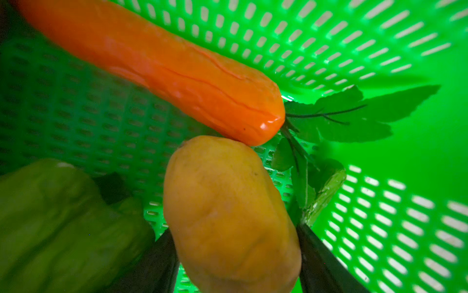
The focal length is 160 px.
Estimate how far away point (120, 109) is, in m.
0.098
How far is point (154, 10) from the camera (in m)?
0.077
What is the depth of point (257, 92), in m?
0.077
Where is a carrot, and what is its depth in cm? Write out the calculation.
Location: (223, 93)
Edge pixels: (136, 83), (165, 30)
Size in the image = √((165 − 136)² + (83 − 30)²) = 60 px
True size ≈ 2.6 cm
Depth = focal length × true size / size in the image = 160 × 2.6 / 60 = 6.9 cm
